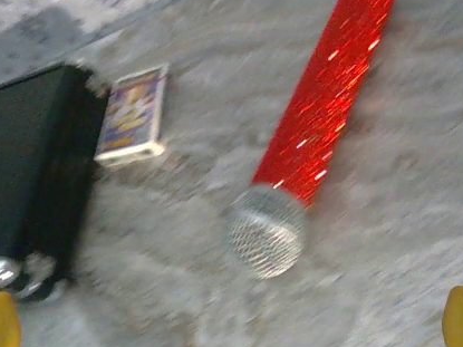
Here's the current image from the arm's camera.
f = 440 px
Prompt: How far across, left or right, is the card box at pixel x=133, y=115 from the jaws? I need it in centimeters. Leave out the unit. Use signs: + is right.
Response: -8.3

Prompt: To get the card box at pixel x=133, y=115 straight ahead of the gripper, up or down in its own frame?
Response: down

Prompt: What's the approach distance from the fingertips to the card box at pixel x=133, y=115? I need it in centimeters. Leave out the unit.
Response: 29.2

